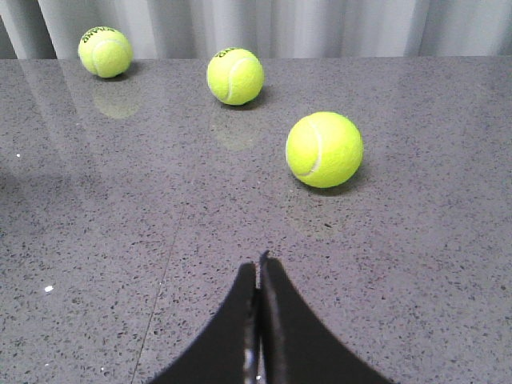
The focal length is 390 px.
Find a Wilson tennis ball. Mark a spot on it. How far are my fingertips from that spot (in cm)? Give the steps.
Where the fingertips would meet: pixel (263, 290), depth ~ 11.7 cm
Wilson tennis ball: pixel (106, 52), depth ~ 52.0 cm
Ahead = object depth - fingertip depth = 52.0 - 11.7 = 40.3 cm
Right of the fingertips ~ -19.6 cm
Down from the fingertips ~ -20.3 cm
Distance = sqrt(ahead**2 + right**2 + down**2) = sqrt(40.3**2 + (-19.6)**2 + (-20.3)**2) = 49.2 cm
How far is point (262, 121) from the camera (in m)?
0.459
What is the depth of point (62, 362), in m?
0.239
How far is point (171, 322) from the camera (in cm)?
25.8
